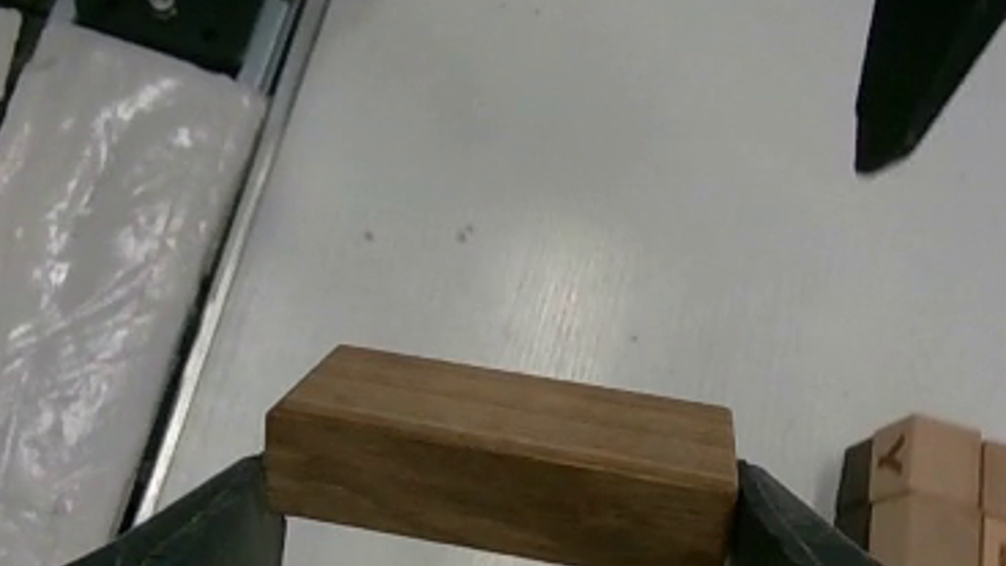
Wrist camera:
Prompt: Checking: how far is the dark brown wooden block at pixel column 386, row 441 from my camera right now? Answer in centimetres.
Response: 13.7cm

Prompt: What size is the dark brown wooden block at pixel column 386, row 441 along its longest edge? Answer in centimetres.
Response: 6.0cm

